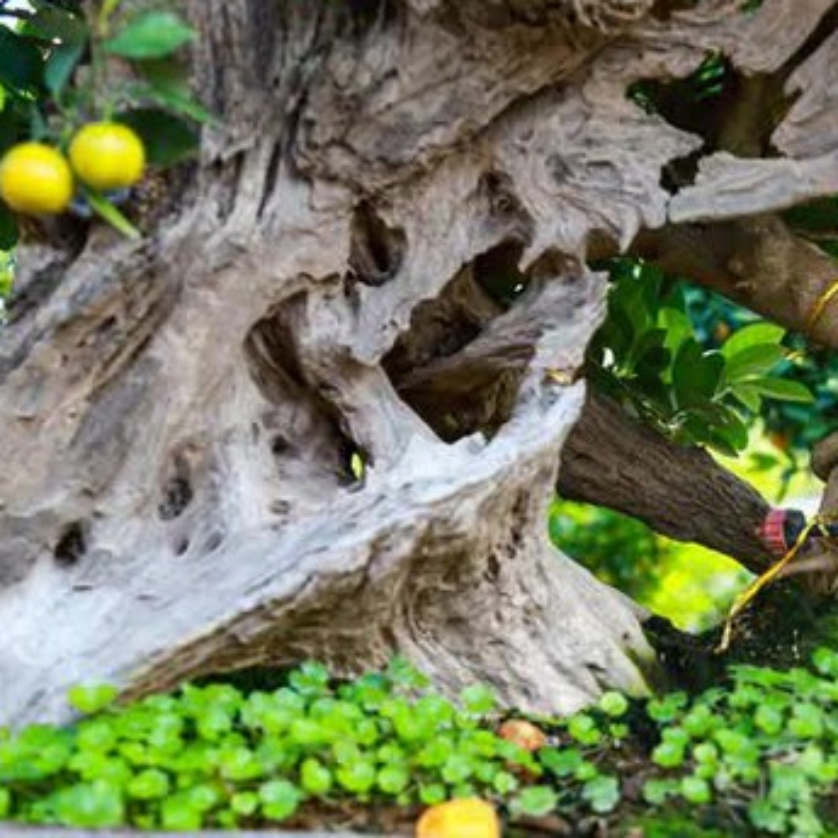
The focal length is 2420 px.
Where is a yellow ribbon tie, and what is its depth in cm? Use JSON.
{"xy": [768, 579], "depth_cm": 125.6}
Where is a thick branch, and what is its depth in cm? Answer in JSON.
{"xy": [773, 278], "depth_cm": 130.0}
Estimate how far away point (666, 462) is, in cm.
137.5
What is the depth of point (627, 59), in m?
1.187
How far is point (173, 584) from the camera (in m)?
1.072
